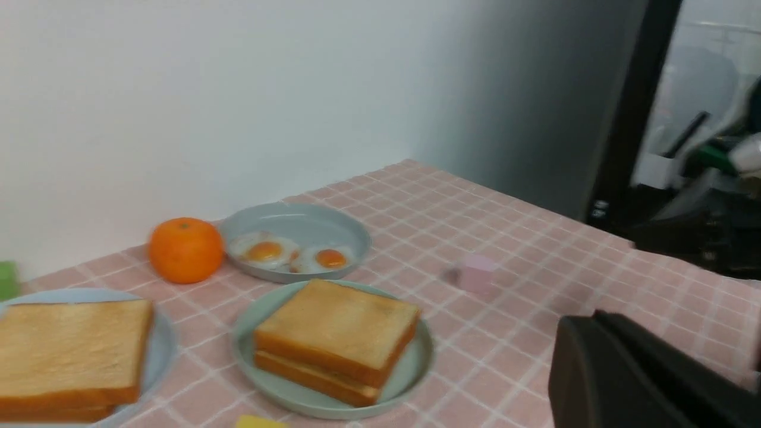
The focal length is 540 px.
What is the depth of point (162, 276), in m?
0.59
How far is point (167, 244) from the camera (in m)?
0.57
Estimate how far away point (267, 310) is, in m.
0.55
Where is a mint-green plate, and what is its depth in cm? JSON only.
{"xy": [299, 399], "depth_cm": 45.7}
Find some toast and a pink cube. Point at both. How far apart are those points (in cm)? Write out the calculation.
Toast: at (339, 329), depth ~ 47.9 cm
Pink cube: at (477, 268), depth ~ 65.8 cm
Offset in the image plane ~ 15.8 cm
Depth offset = 65.8 - 47.9 = 17.9 cm
Distance = sqrt(offset in the image plane**2 + depth offset**2) = sqrt(15.8**2 + 17.9**2) = 23.9 cm
